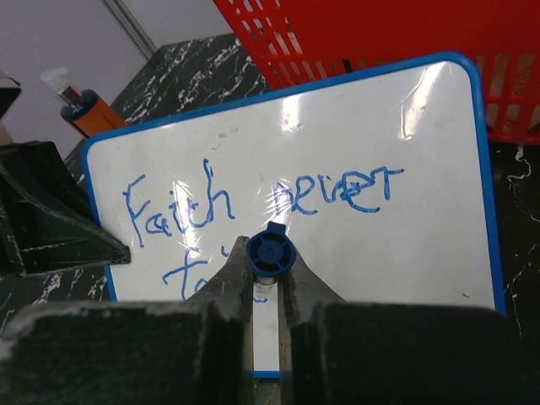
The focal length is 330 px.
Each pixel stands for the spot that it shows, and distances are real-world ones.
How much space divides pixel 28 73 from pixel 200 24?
0.358m

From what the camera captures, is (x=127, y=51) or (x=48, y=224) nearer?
(x=48, y=224)

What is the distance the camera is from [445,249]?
0.209m

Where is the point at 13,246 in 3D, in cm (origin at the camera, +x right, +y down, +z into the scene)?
(-20.0, 3.1, 25.1)

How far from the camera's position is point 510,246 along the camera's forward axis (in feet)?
0.859

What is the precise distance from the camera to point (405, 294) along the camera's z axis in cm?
22.1

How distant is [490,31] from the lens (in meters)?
0.224

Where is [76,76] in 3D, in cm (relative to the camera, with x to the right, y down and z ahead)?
(-42.3, -27.9, 70.3)

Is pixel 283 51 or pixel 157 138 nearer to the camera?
pixel 157 138

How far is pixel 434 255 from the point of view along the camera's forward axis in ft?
0.696

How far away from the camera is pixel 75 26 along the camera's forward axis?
691mm

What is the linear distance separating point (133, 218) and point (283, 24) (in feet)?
0.711

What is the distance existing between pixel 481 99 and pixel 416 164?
0.168 feet

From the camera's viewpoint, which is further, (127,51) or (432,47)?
(127,51)

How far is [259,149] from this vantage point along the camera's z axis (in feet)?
0.776

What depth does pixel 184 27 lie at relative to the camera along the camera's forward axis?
0.749 metres

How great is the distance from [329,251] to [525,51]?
0.634 ft

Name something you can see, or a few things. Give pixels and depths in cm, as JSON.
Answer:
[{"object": "blue marker", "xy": [270, 253], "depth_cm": 9.8}]
